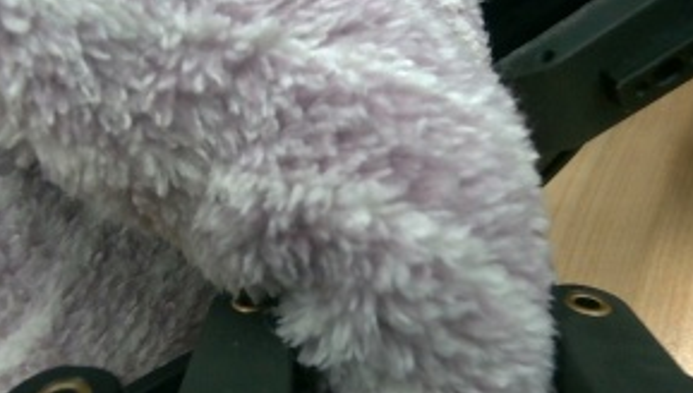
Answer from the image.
Question: Which one is more distant from the lens: the spot at column 250, row 166 or the spot at column 651, row 190?
Answer: spot at column 651, row 190

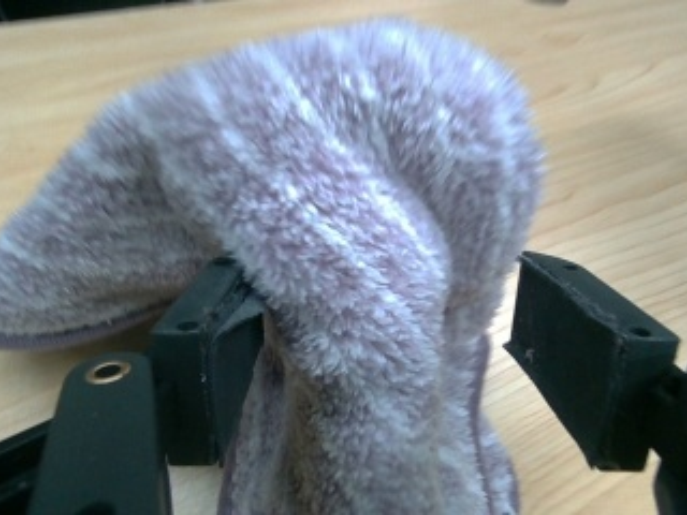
Question: Which one is more distant from the lens: the spot at column 529, row 303 or the spot at column 59, row 295?
Answer: spot at column 59, row 295

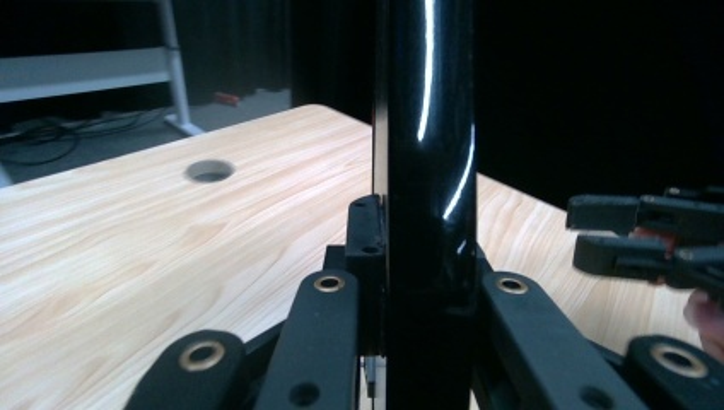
Question: Which one is more distant from the lens: the spot at column 303, row 122 or the spot at column 178, row 204?
Answer: spot at column 303, row 122

